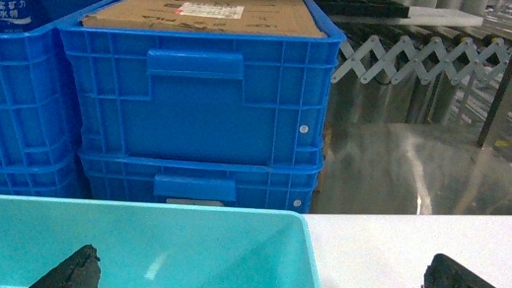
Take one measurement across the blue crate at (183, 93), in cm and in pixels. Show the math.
Real span: about 29.0 cm
Opposite edges: (80, 104), (329, 78)
Span in pixels = sqrt((329 - 80)^2 + (104 - 78)^2) = 250 px
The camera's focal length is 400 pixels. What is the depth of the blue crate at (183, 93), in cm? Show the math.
Depth = focal length * real span / span in pixels = 400 * 29.0 / 250 = 46.4 cm
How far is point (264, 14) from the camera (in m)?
0.584
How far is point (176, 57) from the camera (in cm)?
41.8
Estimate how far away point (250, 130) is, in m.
0.471
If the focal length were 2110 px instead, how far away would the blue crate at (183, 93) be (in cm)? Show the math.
Depth = focal length * real span / span in pixels = 2110 * 29.0 / 250 = 244.8 cm
